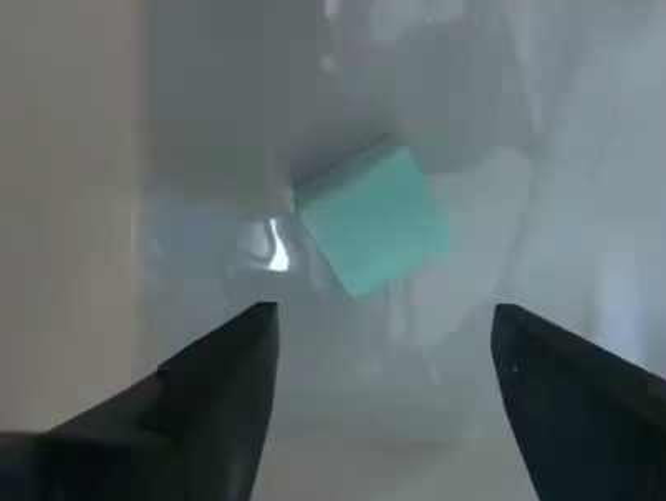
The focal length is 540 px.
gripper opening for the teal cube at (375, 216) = 2.9 centimeters
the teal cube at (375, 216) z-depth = 12.8 centimeters
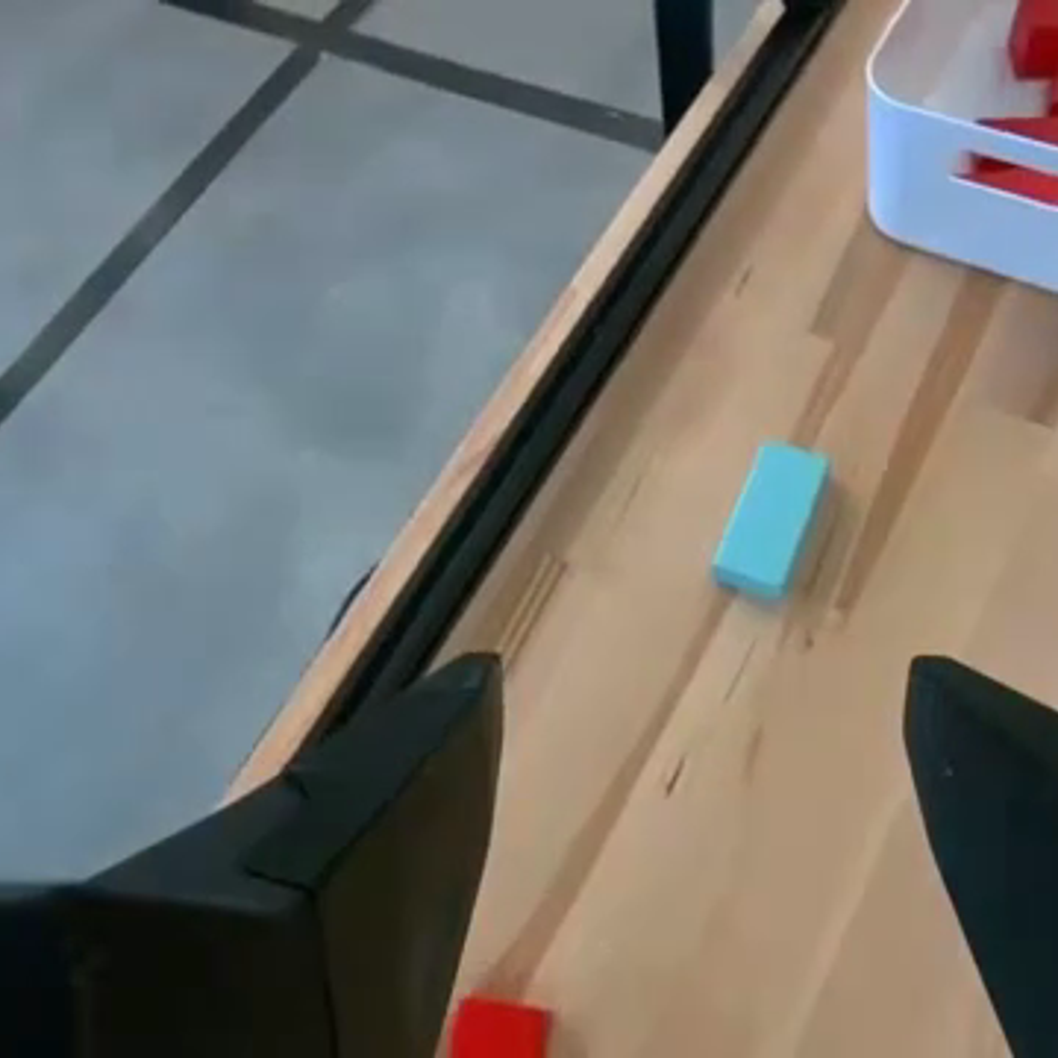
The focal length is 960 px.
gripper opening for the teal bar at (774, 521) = 3.0 centimeters
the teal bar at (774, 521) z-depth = 37.6 centimeters
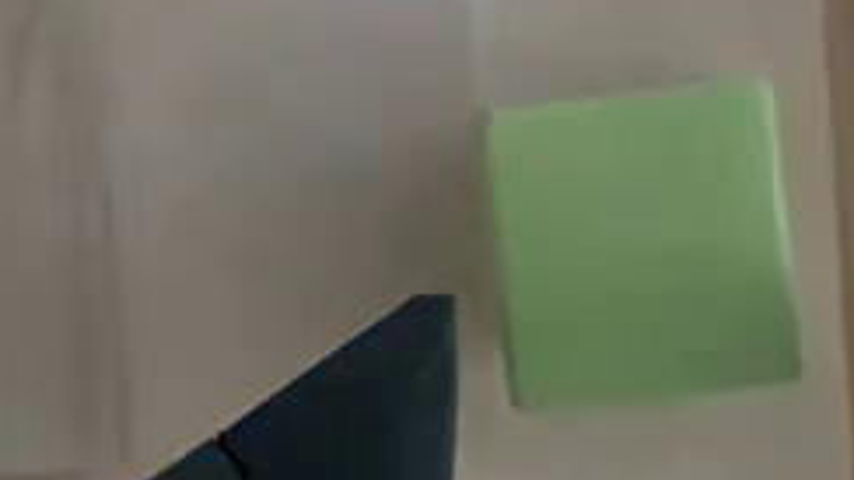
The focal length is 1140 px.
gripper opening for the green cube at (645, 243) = 3.0 centimeters
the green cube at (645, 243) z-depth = 11.4 centimeters
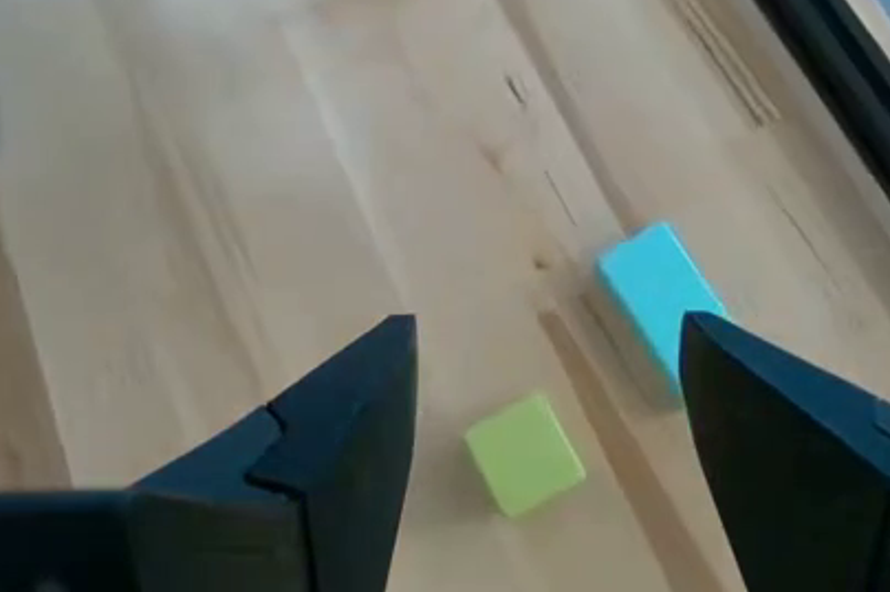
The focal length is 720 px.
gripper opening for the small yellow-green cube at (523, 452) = 3.0 centimeters
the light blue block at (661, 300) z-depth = 25.7 centimeters
